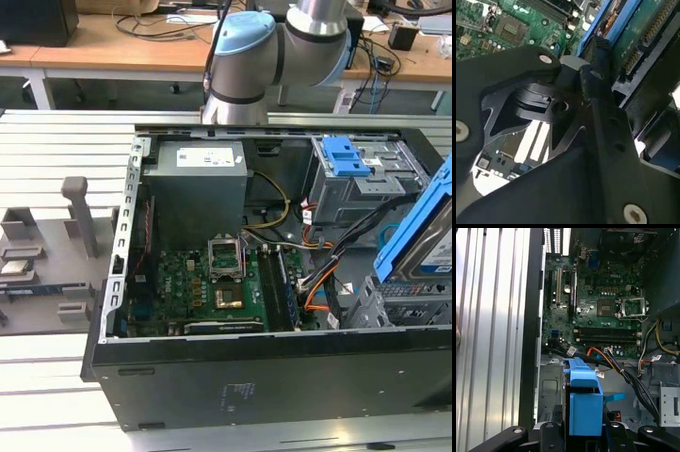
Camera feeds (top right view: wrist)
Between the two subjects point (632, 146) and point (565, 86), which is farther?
point (565, 86)

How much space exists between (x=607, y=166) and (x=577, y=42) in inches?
15.42

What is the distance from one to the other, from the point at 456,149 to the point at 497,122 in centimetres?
3.7

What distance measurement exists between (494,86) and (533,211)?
0.125 feet

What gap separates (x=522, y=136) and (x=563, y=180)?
43.6 cm

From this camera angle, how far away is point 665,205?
7.8 cm

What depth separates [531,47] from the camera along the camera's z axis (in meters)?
0.113

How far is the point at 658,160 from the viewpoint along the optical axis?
0.118 m

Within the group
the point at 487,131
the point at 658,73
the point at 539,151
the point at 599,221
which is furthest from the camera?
the point at 539,151

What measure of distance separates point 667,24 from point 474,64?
2.69 inches

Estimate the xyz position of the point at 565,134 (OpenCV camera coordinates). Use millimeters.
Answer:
(-1, 8, 107)

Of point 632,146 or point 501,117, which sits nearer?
point 632,146

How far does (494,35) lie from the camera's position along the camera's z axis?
1.528ft

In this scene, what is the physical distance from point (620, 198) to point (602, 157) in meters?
0.012

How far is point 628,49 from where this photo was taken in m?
0.124

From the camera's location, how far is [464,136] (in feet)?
0.233

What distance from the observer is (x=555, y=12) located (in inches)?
15.93

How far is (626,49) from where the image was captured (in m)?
0.126

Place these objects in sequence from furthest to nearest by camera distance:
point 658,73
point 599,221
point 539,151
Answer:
1. point 539,151
2. point 658,73
3. point 599,221

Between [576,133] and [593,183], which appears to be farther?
[576,133]

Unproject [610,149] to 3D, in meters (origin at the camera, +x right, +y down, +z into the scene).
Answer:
(0.011, 0.010, 0.078)

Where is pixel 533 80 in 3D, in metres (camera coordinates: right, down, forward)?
(-0.011, -0.011, 0.102)

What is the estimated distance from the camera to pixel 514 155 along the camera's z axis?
47.1cm
